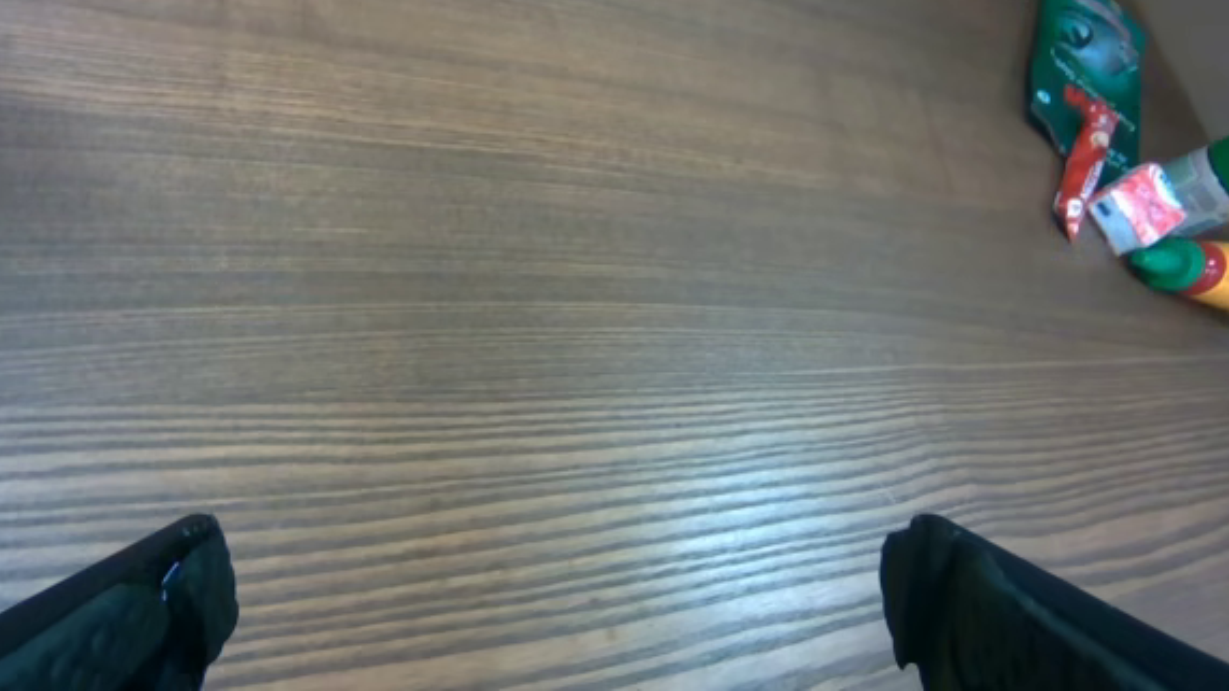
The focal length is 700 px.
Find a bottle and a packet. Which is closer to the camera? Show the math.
Bottle: pixel (1202, 270), depth ≈ 52.9 cm
Packet: pixel (1092, 41), depth ≈ 67.4 cm
Comparison: 52.9 < 67.4
Closer: bottle
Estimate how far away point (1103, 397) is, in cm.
48.3
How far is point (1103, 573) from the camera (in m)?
0.42
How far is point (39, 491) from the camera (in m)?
0.22
